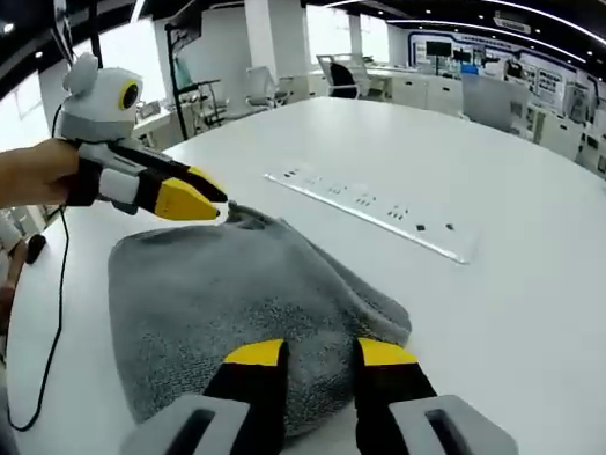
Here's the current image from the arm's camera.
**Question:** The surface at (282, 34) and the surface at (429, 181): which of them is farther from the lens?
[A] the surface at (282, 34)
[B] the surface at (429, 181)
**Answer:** A

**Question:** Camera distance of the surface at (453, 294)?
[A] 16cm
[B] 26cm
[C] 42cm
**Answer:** A

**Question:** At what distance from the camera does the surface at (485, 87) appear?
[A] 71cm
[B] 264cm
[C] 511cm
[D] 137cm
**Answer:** D

